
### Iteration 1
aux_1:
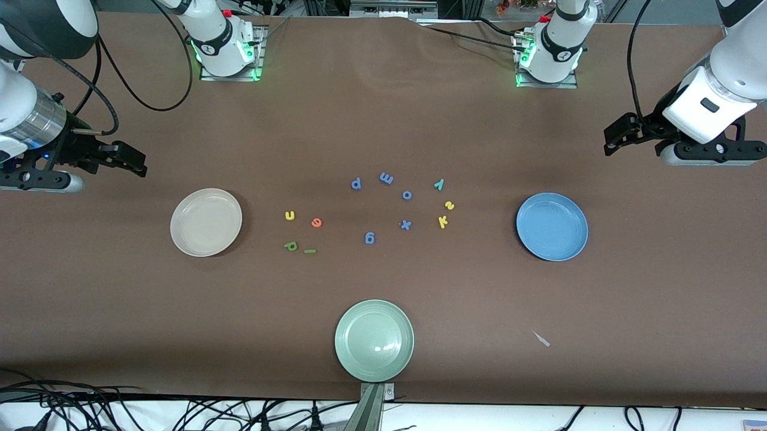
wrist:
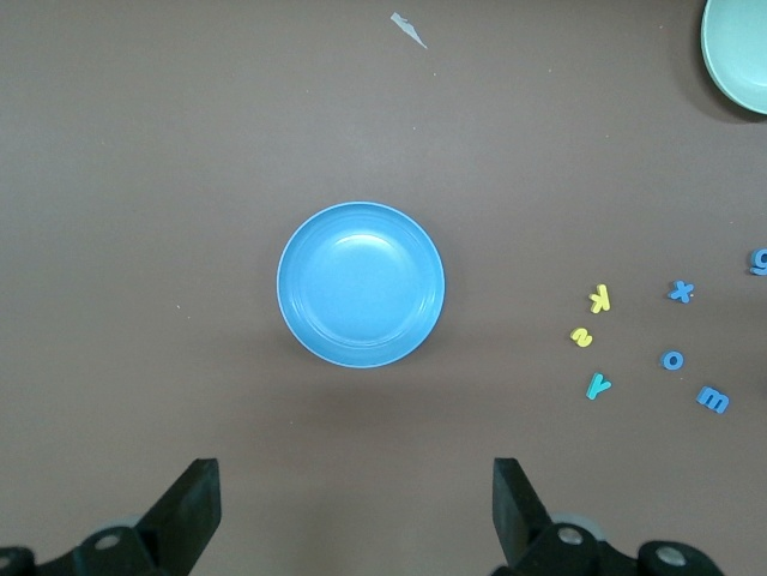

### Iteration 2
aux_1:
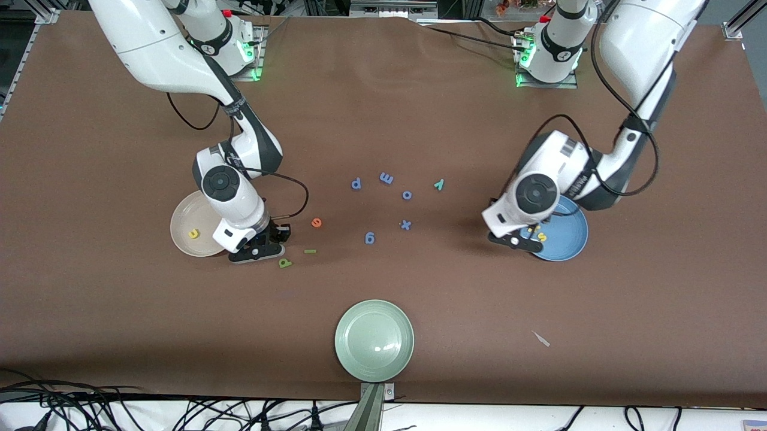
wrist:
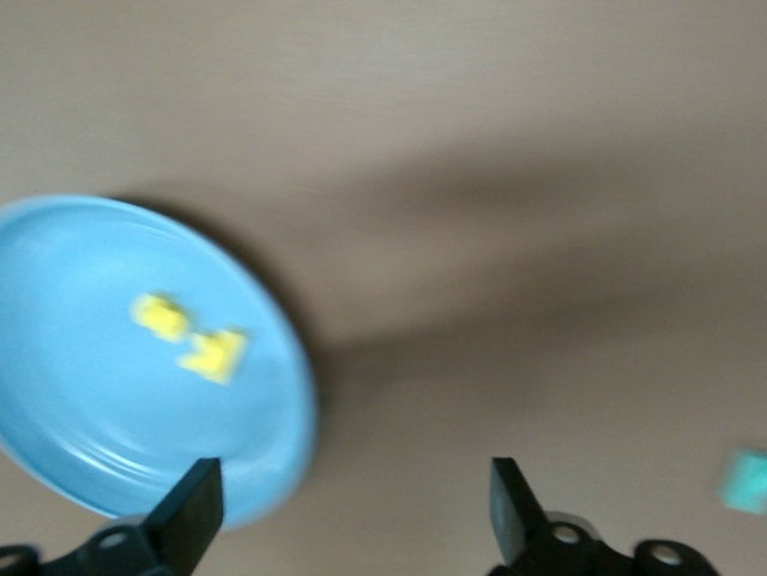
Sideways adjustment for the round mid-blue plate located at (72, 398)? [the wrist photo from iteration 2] Looks like 6.8 in left.
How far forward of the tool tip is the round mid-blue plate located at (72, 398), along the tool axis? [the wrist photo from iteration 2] 4.0 in more.
